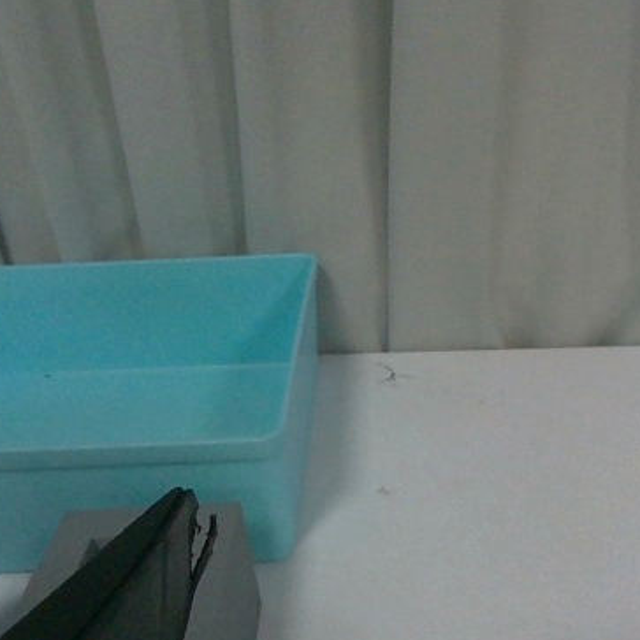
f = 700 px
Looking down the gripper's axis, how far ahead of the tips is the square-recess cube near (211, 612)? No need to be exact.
12 cm
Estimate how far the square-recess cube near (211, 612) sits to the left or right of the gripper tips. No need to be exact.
left by 9 cm
